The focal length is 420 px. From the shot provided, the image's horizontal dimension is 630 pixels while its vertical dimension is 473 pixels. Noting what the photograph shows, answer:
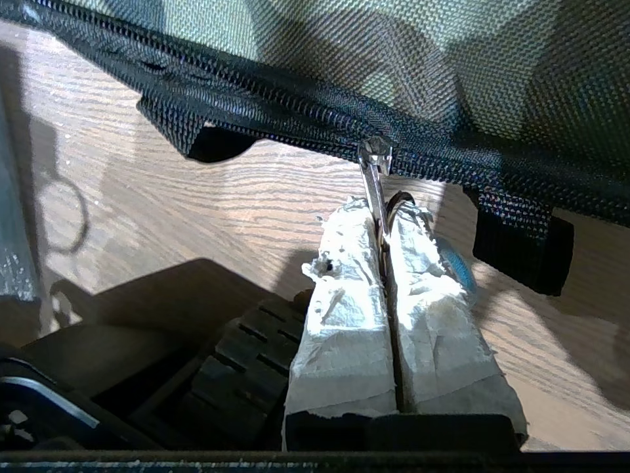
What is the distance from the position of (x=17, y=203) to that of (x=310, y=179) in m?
0.368

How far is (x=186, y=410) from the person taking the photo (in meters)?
0.253

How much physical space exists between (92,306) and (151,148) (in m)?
0.230

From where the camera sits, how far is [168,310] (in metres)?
0.446

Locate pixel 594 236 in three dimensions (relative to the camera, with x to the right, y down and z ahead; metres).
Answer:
(0.176, 0.000, 0.253)

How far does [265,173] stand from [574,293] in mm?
241

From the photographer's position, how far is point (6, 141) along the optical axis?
45.9 cm

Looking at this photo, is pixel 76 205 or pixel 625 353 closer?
pixel 625 353

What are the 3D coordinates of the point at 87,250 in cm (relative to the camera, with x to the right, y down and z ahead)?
(-24.6, 1.5, 47.4)

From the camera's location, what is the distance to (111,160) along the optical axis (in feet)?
1.344

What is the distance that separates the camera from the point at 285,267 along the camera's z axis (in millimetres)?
364

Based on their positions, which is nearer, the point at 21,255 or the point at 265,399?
the point at 265,399

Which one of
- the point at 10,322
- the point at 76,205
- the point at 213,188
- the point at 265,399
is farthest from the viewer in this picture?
the point at 10,322

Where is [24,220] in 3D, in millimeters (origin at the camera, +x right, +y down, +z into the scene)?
(-332, -18, 504)

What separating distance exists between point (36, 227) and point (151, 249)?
0.174 meters

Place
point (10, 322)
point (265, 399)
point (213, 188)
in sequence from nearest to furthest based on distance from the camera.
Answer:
point (265, 399) < point (213, 188) < point (10, 322)

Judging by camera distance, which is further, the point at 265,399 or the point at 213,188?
the point at 213,188

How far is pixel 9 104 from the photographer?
17.40 inches

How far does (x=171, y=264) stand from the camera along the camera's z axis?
16.65 inches

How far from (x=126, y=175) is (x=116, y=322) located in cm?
18.3

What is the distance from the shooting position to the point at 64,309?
0.534 meters

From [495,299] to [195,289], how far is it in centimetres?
27.4

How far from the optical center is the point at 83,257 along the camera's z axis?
0.481 meters
